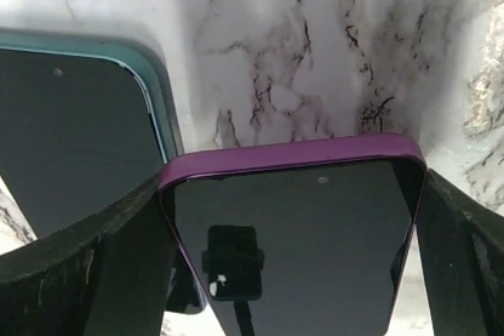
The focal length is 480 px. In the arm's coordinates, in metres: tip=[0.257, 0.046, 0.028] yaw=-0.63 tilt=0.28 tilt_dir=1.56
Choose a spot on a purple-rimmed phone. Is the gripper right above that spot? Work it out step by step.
Purple-rimmed phone: pixel (292, 250)
Spot straight below the gripper: (300, 181)
Error right in the image ≈ -0.002 m
Error up in the image ≈ -0.023 m
Image right, in the arm's axes = (cos(yaw), sin(yaw)) = (cos(-0.63), sin(-0.63)) = (0.808, -0.589)
Image up, in the arm's axes = (-sin(yaw), cos(yaw)) = (0.589, 0.808)
Move = error right · image right + error up · image up = -0.002 · (0.808, -0.589) + (-0.023) · (0.589, 0.808) = (-0.015, -0.017) m
Goal = tip + move = (0.257, 0.046) + (-0.015, -0.017) = (0.242, 0.029) m
Length of the move = √((-0.015)² + (-0.017)²) = 0.023 m
Lined up (within 0.02 m)? 0.023 ≥ 0.02, so no
